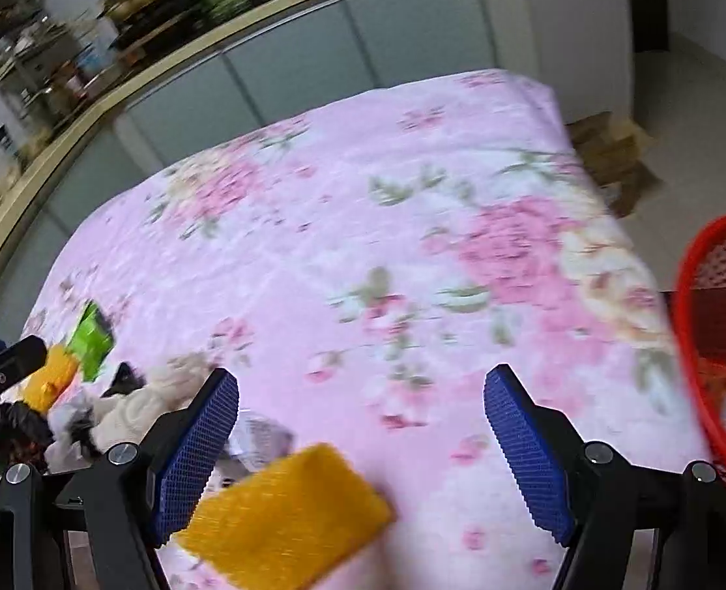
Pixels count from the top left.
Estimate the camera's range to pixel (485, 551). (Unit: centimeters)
About 13.9cm from the camera.

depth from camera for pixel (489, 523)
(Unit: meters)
Pixel (489, 523) sits about 0.146m away.

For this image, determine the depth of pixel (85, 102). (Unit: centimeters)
It's about 108.6cm away.

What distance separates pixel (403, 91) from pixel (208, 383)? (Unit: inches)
The distance is about 15.5in.

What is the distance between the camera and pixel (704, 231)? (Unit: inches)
7.6in.

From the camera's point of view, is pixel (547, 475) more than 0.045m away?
Yes.

